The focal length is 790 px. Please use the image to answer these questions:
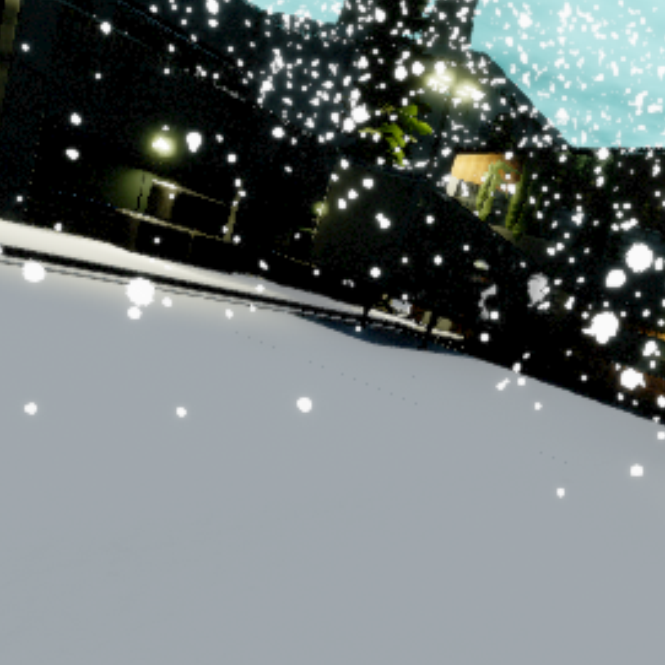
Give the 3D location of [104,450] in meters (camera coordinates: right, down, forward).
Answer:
(-1.70, 0.93, 6.17)

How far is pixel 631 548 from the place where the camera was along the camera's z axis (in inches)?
296

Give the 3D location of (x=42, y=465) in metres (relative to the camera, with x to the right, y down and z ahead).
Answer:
(-1.92, 0.93, 5.50)

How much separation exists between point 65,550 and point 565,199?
32.1 meters

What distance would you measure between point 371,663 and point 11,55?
18.7 metres

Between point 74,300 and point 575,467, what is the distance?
8.13 meters

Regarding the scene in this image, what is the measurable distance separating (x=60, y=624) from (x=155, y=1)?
1265 inches

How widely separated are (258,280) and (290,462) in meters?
19.8

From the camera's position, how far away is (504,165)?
35238mm

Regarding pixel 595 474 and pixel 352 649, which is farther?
pixel 595 474

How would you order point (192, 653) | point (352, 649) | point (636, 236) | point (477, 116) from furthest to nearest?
point (477, 116) > point (636, 236) > point (352, 649) > point (192, 653)

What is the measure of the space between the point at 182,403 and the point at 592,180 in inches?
1122

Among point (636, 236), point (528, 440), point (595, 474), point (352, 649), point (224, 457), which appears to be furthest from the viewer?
point (636, 236)

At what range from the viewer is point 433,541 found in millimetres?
6092

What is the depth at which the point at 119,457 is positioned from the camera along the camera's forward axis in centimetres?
609

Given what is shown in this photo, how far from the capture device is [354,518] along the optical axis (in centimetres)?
612

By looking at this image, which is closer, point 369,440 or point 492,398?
point 369,440

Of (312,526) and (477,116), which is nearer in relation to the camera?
(312,526)

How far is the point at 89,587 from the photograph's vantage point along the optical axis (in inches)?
154

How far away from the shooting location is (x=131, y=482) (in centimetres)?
562

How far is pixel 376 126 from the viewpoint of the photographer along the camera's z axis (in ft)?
126

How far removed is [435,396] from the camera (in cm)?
1439

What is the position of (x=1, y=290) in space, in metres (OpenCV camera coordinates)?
(-4.55, -0.46, 12.01)
